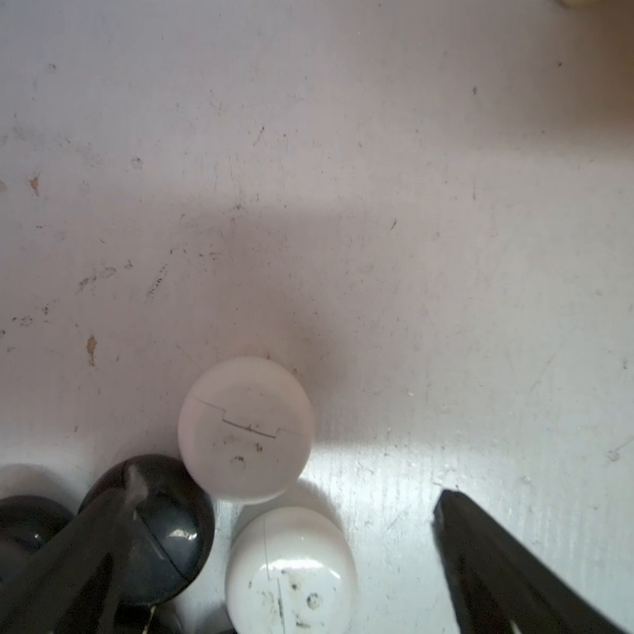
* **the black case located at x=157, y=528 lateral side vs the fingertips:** Left
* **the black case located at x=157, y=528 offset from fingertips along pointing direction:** 16 mm
